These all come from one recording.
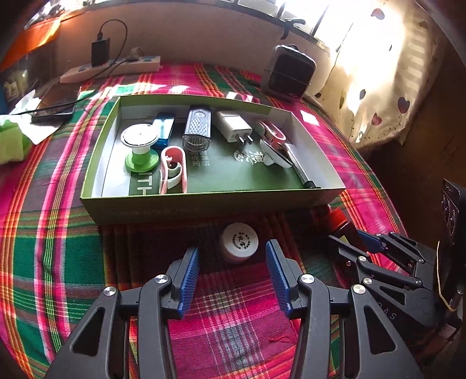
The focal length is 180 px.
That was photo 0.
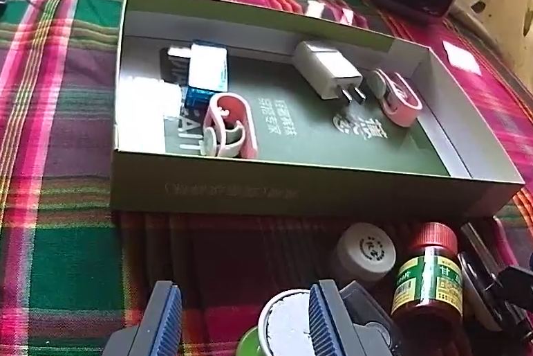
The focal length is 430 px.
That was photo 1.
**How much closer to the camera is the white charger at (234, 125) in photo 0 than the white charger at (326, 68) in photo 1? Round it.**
7 cm.

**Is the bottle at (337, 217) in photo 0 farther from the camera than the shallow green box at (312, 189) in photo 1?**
No.

